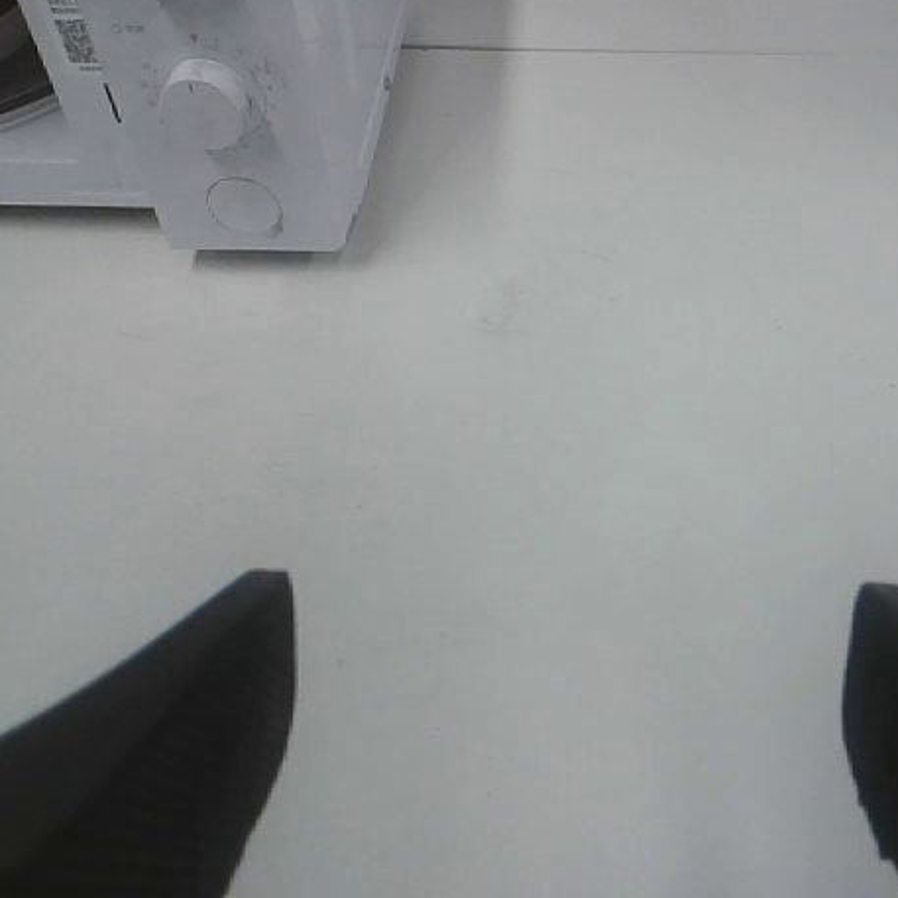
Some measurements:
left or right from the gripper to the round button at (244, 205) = left
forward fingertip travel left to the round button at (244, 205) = 40.0cm
